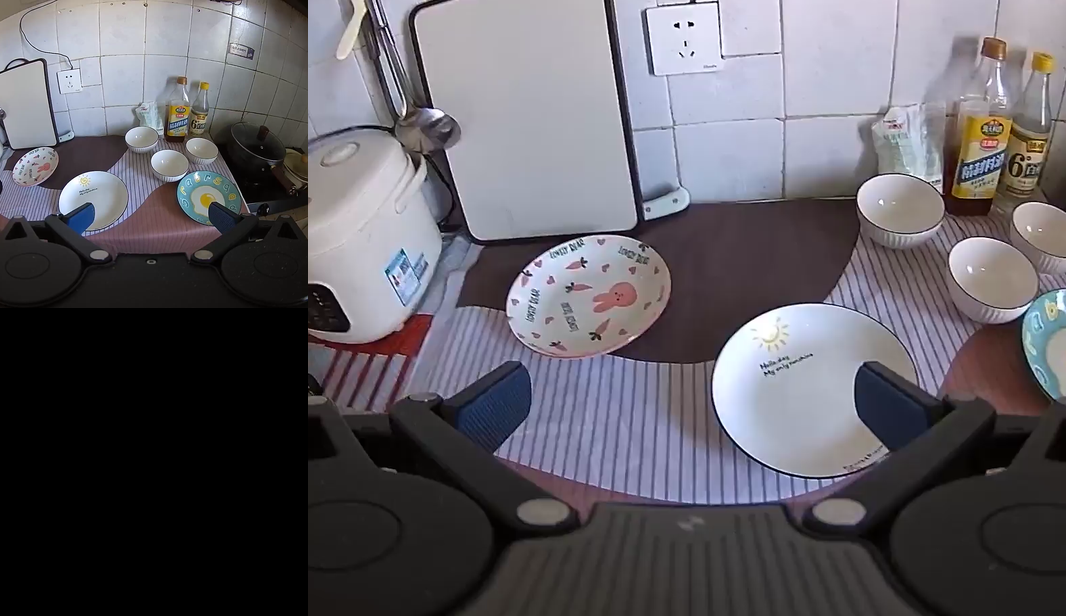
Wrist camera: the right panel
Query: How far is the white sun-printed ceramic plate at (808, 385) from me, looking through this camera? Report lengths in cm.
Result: Roughly 54.2 cm.
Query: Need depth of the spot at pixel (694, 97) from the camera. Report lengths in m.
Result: The spot at pixel (694, 97) sits about 0.631 m away.
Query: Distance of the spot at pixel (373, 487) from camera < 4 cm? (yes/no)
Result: no
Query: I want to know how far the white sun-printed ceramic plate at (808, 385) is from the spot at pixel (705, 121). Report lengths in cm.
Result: About 37.5 cm.
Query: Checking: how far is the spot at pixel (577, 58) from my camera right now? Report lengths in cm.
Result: About 56.9 cm from the camera.
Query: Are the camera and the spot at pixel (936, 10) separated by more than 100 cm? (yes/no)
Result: no
